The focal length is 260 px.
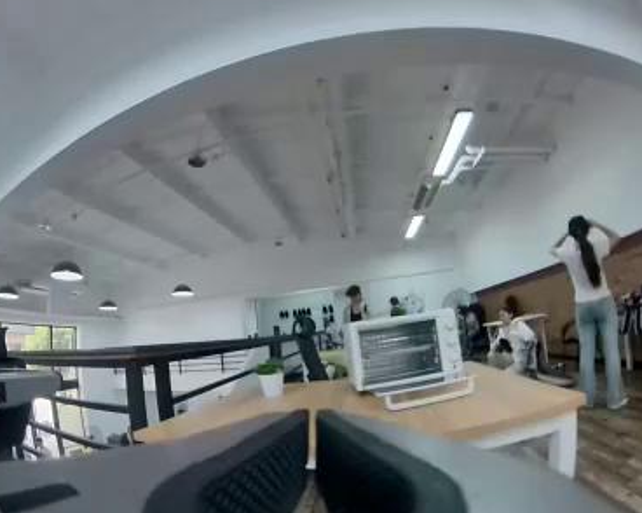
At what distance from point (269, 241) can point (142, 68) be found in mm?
5714

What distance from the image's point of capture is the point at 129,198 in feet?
14.098

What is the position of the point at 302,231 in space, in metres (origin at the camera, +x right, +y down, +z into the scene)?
(-0.461, -0.643, 6.625)

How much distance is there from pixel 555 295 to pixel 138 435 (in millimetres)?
4724

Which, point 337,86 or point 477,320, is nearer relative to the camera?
point 337,86

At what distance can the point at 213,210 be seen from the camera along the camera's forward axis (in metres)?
5.207

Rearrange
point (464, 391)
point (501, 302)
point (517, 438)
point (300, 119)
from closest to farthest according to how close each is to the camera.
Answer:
point (517, 438)
point (464, 391)
point (300, 119)
point (501, 302)

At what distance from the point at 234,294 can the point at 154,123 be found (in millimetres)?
5496

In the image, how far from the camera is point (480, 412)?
20.43 inches

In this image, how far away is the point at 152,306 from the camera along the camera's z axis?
627.8 cm

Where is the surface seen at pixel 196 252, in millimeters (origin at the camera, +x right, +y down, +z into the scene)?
(-3273, -150, 6522)

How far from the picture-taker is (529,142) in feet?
10.528

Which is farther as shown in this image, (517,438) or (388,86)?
(388,86)

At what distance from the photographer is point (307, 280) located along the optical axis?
643.9 centimetres

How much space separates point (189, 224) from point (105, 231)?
6.425 feet

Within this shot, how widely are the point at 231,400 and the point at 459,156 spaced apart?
149.26 inches

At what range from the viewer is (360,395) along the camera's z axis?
899mm

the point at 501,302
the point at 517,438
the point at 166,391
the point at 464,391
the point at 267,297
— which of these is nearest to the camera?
the point at 517,438

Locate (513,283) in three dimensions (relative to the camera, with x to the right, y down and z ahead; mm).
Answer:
(3589, 444, 4232)

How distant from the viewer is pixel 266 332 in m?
6.201

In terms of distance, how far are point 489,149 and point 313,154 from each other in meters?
2.443

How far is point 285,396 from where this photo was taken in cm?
101.5

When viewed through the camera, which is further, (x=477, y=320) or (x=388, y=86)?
(x=477, y=320)
